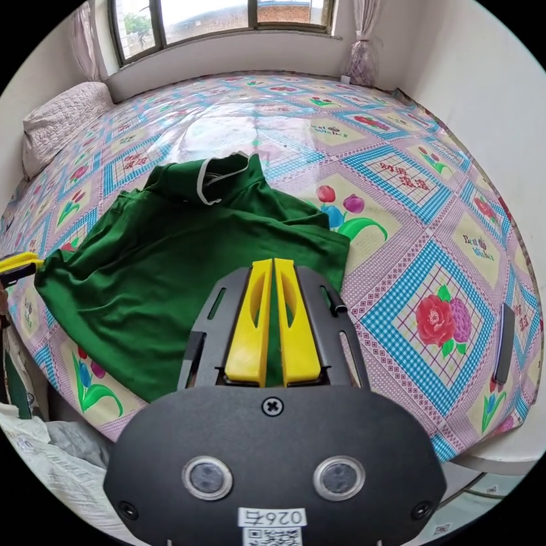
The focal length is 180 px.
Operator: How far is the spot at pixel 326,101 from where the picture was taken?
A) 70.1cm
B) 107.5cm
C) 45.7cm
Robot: A)
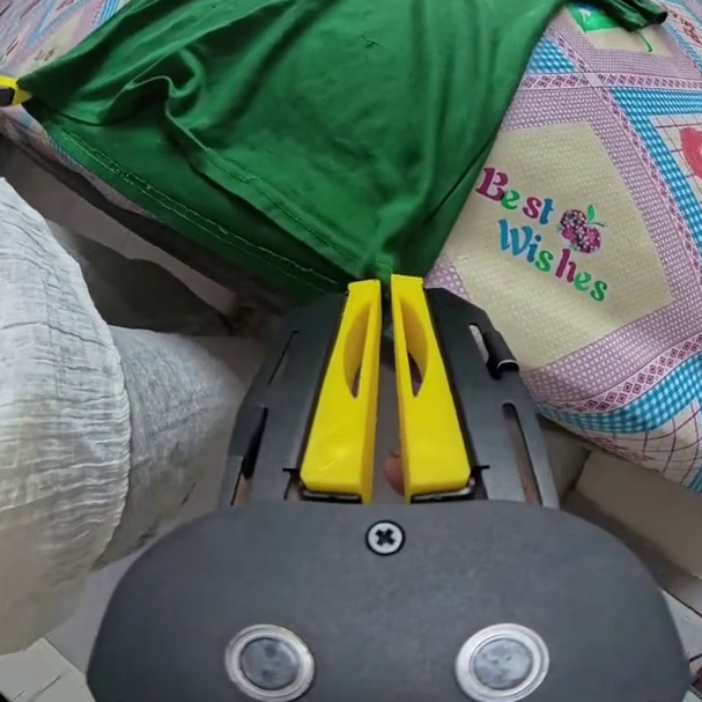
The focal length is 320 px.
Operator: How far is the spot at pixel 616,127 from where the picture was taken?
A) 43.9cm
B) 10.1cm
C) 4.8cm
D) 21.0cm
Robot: D)
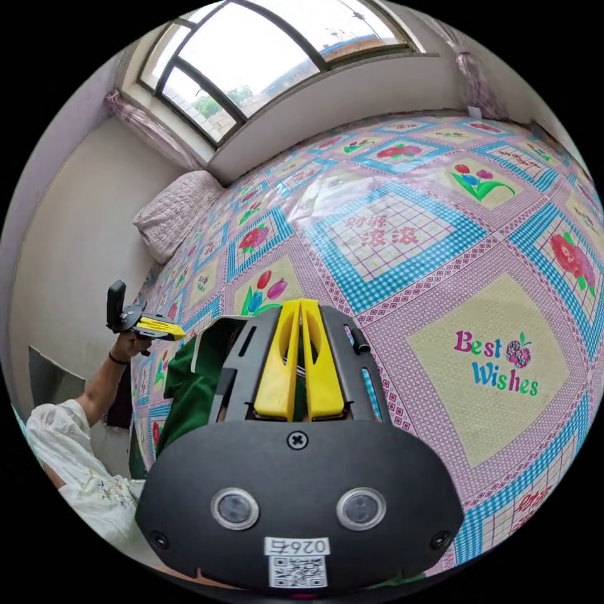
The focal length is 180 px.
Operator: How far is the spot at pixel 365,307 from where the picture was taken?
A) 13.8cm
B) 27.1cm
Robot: B)
